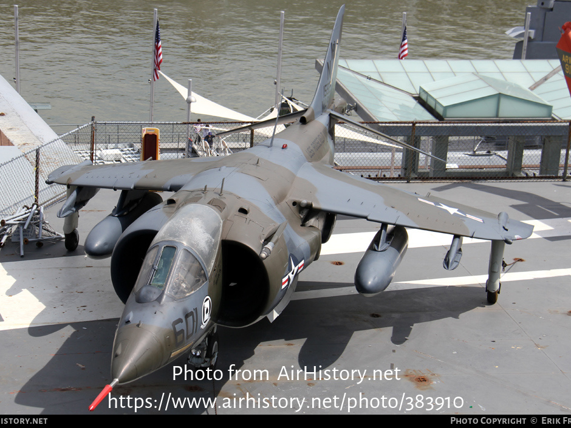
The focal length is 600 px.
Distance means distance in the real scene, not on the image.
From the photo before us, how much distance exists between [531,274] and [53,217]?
11809 millimetres

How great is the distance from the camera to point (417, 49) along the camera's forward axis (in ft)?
194

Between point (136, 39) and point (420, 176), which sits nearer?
point (420, 176)

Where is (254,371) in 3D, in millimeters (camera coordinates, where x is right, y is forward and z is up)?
(-486, 9524, -2503)

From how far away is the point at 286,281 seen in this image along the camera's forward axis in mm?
9172

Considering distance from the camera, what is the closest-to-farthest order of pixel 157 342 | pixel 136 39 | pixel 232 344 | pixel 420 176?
pixel 157 342 < pixel 232 344 < pixel 420 176 < pixel 136 39

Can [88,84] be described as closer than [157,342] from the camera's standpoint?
No

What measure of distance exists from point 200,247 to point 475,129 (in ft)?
52.8

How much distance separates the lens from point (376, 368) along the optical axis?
9.78 m

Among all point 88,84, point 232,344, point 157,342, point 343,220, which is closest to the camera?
point 157,342

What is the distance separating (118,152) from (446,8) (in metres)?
60.6

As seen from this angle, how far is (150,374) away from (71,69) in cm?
4543

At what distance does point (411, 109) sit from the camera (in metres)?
24.0

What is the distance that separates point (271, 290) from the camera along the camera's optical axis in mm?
8680

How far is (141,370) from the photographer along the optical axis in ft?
22.6

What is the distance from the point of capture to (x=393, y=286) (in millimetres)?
12709

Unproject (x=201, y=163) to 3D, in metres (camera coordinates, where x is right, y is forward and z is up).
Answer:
(-1.78, 12.74, 1.07)

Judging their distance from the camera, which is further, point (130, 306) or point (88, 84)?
point (88, 84)

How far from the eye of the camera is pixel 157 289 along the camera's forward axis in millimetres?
7408

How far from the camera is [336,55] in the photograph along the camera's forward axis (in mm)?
16358

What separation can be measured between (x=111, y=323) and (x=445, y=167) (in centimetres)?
1521

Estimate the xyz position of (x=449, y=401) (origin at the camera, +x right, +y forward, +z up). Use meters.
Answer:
(2.43, 8.93, -2.79)

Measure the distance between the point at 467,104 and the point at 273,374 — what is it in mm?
16286
